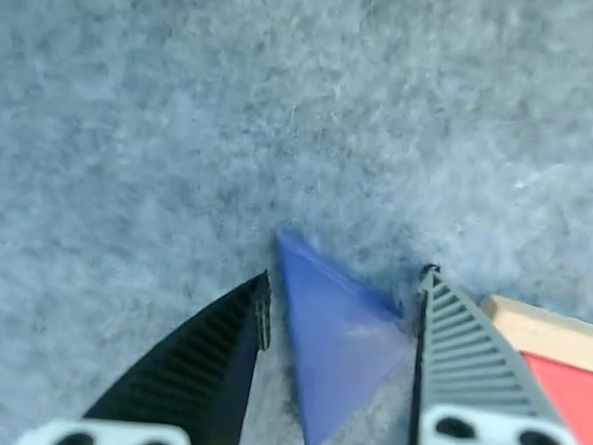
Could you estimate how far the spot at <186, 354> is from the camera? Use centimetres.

9.6 centimetres

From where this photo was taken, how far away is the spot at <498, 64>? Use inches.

4.1 inches

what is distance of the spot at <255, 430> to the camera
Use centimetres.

13.6 centimetres

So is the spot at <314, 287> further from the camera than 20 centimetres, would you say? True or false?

false

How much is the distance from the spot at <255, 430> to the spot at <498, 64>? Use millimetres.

115 millimetres

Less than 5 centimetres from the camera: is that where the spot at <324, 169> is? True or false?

false

